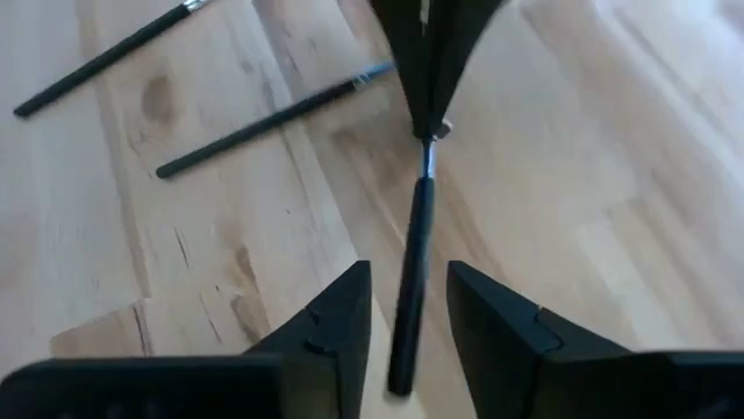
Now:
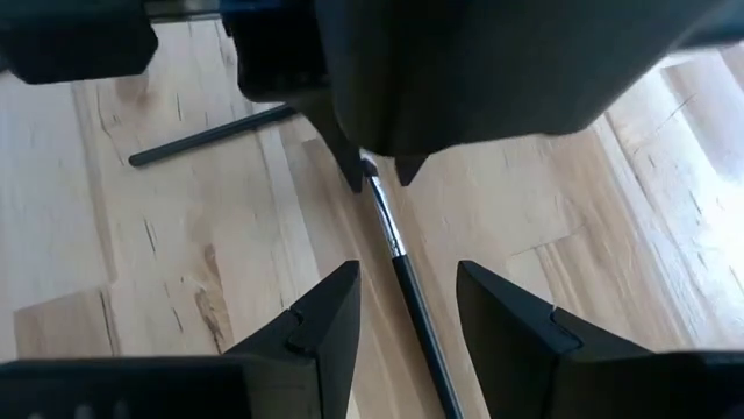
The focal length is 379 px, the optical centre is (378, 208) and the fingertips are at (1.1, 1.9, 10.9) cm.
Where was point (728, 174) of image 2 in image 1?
out of view
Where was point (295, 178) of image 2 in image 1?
[326, 171]
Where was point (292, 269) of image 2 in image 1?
[332, 265]
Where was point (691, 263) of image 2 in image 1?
out of view
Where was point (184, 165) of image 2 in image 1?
[211, 172]
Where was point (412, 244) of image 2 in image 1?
[463, 226]
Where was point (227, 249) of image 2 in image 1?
[262, 251]
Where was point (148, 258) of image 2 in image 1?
[180, 269]
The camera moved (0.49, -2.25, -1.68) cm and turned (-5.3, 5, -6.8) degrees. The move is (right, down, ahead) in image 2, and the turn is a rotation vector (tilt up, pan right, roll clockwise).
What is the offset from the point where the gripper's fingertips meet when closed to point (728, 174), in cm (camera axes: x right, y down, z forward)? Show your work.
Match in image 1: out of view, so can't triangulate
Estimated depth ≈ 20.5 cm
Right of the camera ≈ 19.2 cm
Down from the camera ≈ -1.9 cm
From the fingertips = (right, down, depth) - fingertips = (19.2, -1.9, 20.5) - (1.1, 1.9, 10.9) = (18.1, -3.8, 9.6) cm
Would closing now pinch that exact spot? no
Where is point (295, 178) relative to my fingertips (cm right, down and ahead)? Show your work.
Match in image 1: (326, 171)
Lens distortion: small
With the camera's turn undone = (326, 171) rotated by (5.3, -5, 6.8) degrees = (298, 126)
Disparity in y = 126 - 178 = -52 px
Pixels from centre = 126 - 208 = -82 px
Depth = (focal length * move down - pixels from centre * move ahead) / disparity = (379 * (-2.25) - (-82) * (-1.68)) / (-52) = (-852.75 - 137.76) / (-52) = -990.51 / (-52) = 19.0 cm
Right of the camera = (x - centre x) * depth / focal length = (295 - 378) * 19.0 / 379 = -4.2 cm
Down from the camera = (y - centre y) * depth / focal length = (178 - 208) * 19.0 / 379 = -1.5 cm
From the fingertips = (right, down, depth) - fingertips = (-4.2, -1.5, 19.0) - (1.1, 1.9, 10.9) = (-5.3, -3.4, 8.1) cm
Would closing now pinch that exact spot? no
